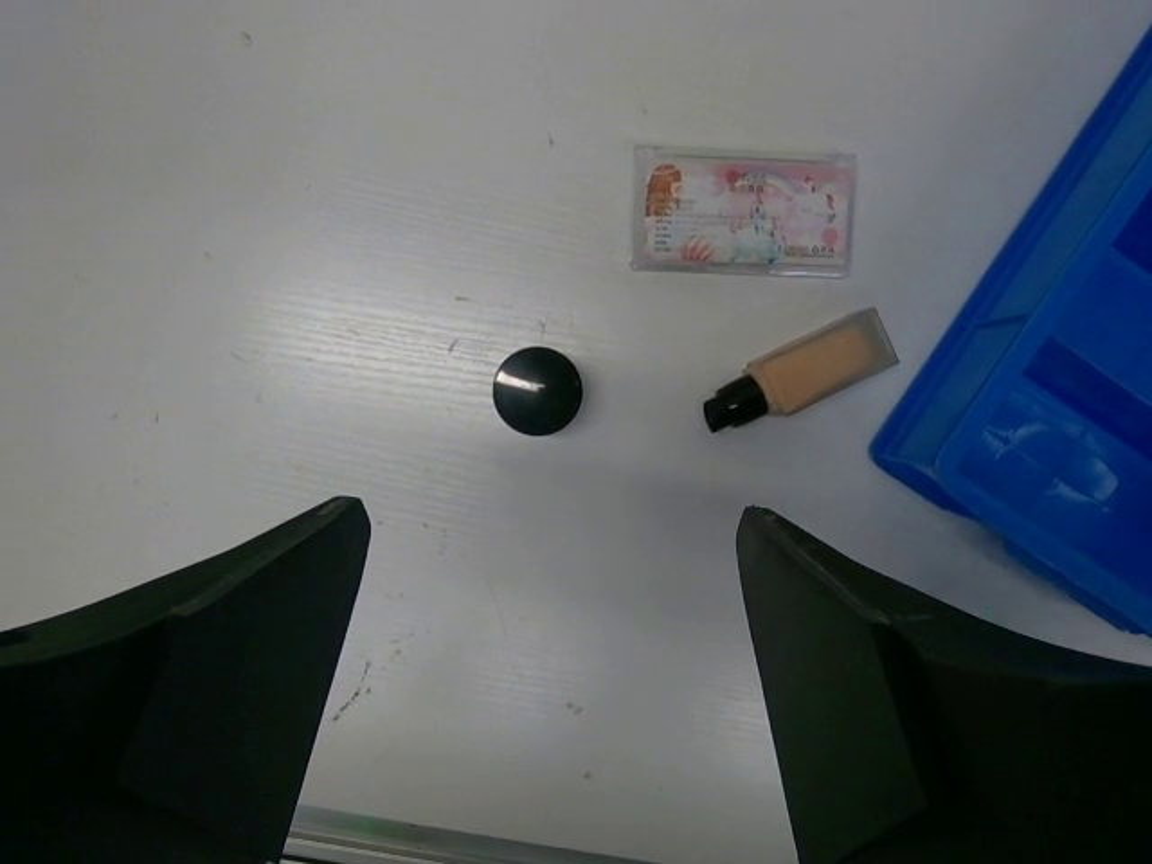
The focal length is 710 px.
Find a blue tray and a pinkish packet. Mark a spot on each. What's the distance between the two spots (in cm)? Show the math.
Blue tray: at (1021, 427), depth ≈ 38.2 cm
Pinkish packet: at (713, 211), depth ≈ 37.6 cm
Gap in the image plane ≈ 20.5 cm
Depth gap = 38.2 − 37.6 = 0.6 cm
Straight-line distance = √(gap in the image plane² + depth gap²) = √(20.5² + 0.6²) = 20.5 cm
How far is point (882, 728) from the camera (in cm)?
8.2
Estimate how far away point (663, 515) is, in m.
0.389
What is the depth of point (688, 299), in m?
0.381
